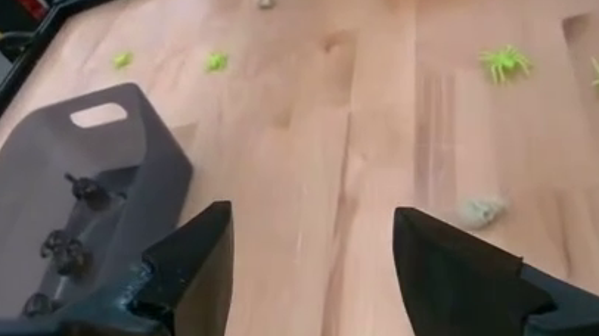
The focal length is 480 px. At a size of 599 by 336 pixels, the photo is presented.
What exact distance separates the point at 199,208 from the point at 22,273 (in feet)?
0.490

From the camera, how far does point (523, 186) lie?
0.872 feet

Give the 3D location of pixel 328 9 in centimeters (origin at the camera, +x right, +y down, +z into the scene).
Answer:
(2.6, -14.7, 43.9)

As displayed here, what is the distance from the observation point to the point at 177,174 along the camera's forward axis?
356mm

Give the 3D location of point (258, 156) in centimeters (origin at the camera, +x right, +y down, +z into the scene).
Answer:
(-3.2, -0.9, 36.1)

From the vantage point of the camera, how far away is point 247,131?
0.383 metres

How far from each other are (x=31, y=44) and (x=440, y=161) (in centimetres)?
62.2

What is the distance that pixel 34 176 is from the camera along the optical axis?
38.1cm

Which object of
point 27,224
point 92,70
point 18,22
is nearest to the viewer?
point 27,224

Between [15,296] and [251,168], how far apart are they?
8.04 inches

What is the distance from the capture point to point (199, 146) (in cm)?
39.6

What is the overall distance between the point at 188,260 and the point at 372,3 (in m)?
0.384

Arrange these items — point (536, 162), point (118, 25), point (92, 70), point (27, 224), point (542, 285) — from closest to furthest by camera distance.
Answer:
point (542, 285), point (536, 162), point (27, 224), point (92, 70), point (118, 25)

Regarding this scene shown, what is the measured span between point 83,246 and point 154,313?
0.355m

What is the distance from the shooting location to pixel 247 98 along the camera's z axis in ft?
1.342

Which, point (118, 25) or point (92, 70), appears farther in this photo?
point (118, 25)

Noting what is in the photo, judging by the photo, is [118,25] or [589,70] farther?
[118,25]

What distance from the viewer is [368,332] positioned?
0.829 feet

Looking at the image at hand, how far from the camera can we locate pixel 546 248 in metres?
0.243

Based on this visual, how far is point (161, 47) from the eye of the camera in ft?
1.726

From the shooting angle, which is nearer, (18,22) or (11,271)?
(11,271)

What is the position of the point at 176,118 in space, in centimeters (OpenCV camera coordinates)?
(-11.5, -4.6, 43.4)

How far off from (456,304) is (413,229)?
0.057 feet
